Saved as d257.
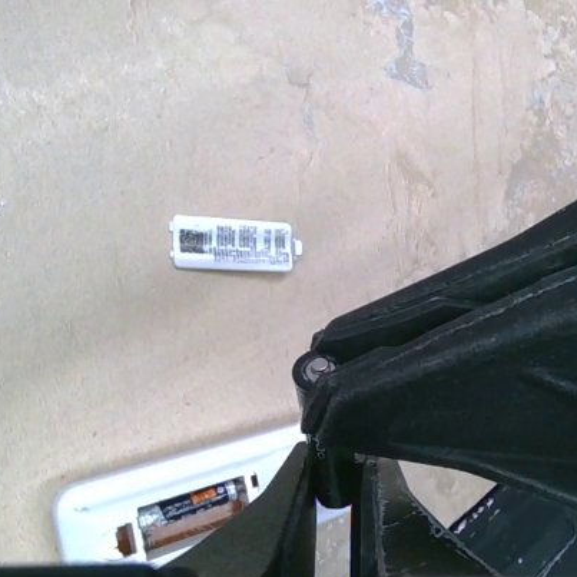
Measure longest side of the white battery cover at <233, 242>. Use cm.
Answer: 5.9 centimeters.
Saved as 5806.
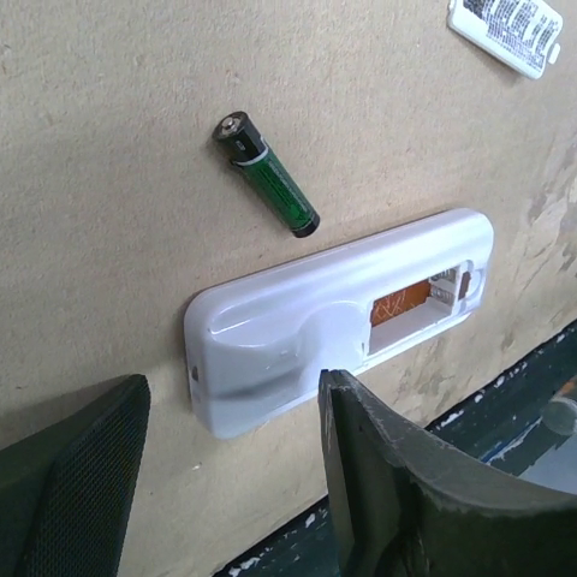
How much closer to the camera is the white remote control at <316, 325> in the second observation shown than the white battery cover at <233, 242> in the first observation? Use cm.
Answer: 12.9 centimeters.
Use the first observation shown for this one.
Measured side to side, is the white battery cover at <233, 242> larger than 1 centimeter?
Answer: Yep.
